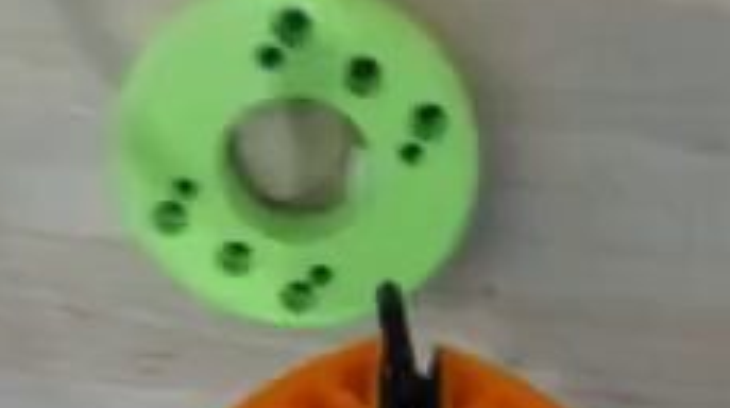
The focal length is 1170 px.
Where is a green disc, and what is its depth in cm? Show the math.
Pixel: (288, 36)
Edges: (116, 148), (476, 148)
Size in the image = 476 - 116 = 360 px
Physical size ≈ 8.7 cm
Distance from the camera = focal length × physical size / size in the image = 1170 × 8.7 / 360 = 28.3 cm
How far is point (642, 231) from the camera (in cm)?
31.4
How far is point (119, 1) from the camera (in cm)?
28.2
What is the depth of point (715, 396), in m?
0.341
